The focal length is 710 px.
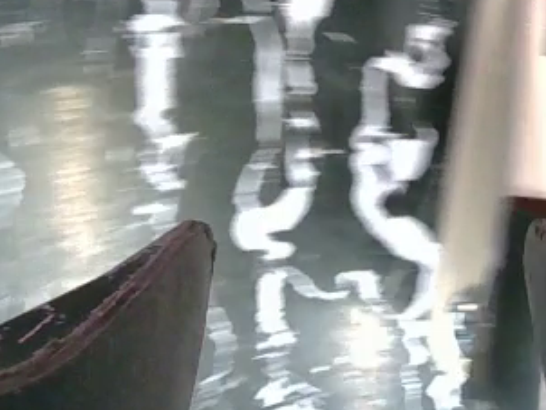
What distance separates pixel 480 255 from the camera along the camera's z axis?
0.23m

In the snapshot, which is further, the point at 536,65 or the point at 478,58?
the point at 478,58

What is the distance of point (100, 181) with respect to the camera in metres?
0.24

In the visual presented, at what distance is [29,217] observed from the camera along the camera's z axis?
24.1cm

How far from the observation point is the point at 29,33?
22.8 cm

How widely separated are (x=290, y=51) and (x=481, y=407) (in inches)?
5.47

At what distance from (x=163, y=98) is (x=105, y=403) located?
15.0 cm

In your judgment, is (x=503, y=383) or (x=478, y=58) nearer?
(x=478, y=58)

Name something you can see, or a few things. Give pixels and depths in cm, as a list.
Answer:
- blurred white staple box (545, 73): 18.1 cm

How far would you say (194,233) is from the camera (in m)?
0.14

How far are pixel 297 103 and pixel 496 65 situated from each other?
64mm

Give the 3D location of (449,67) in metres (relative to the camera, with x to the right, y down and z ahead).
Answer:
(0.057, -0.044, 0.220)

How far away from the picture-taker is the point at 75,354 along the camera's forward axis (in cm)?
8.7

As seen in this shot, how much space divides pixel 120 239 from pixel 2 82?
6.1 centimetres

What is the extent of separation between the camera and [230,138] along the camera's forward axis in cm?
23.1

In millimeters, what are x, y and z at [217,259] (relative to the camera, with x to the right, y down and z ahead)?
(-17, 17, 240)

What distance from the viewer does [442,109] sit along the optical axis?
22.4 centimetres

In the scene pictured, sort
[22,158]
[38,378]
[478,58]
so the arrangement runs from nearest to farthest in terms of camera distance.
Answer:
1. [38,378]
2. [478,58]
3. [22,158]
